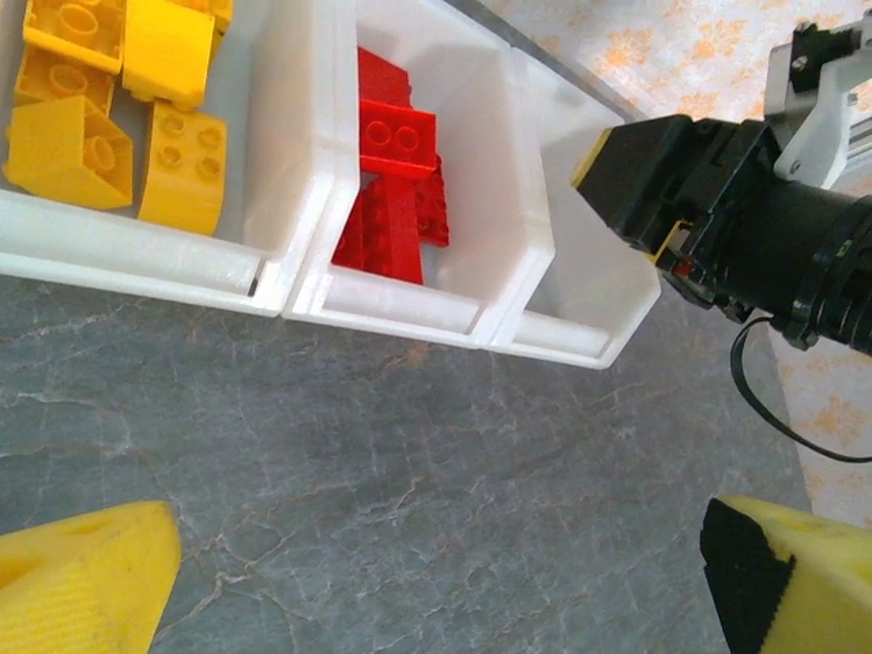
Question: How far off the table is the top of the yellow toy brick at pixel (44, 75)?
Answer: 24 millimeters

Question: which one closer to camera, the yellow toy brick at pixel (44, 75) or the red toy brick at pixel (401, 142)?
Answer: The yellow toy brick

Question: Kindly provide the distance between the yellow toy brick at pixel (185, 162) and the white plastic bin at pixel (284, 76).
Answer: 60 millimeters

